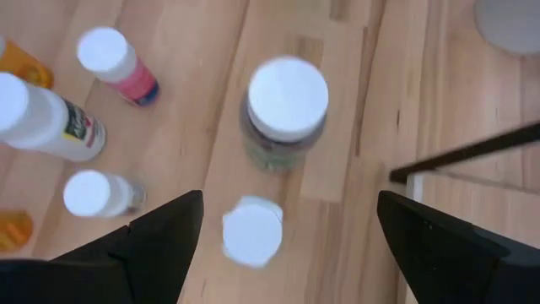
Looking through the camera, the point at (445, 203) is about 227 mm away.
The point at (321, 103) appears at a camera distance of 166 mm.
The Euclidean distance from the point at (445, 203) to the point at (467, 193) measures 22 mm.
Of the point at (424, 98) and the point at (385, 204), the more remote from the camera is the point at (424, 98).
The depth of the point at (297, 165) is 274 mm.
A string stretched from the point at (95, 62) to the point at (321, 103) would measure 175 mm.
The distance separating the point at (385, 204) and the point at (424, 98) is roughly 246 mm.
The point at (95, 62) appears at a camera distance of 208 mm.
